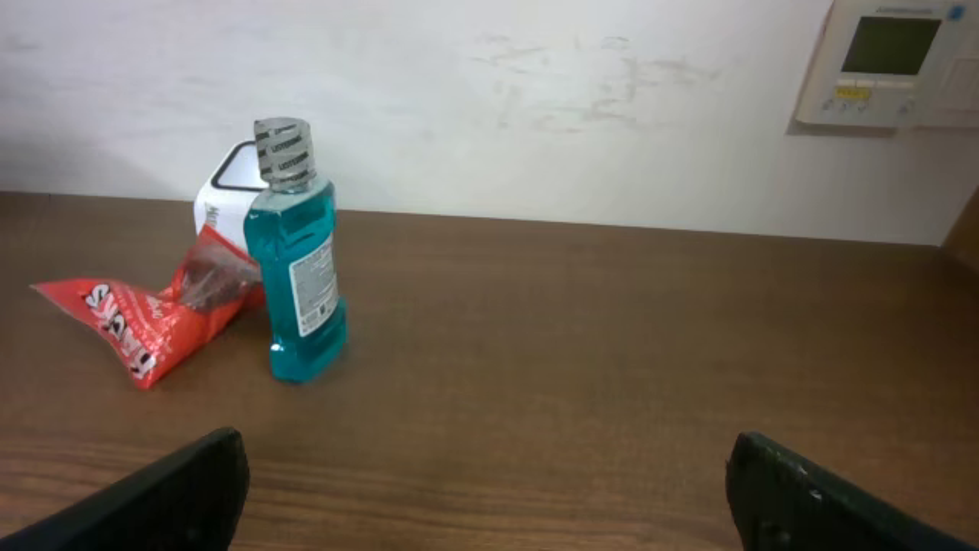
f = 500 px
Which half of the frame is the better place to drop a tool that must not touch the Listerine bottle located at column 291, row 221, left or right?
Answer:
Right.
With columns numbered from the left edge, is the column shift that would bring the Listerine bottle located at column 291, row 221 to the centre positive or negative?
Answer:
Positive.
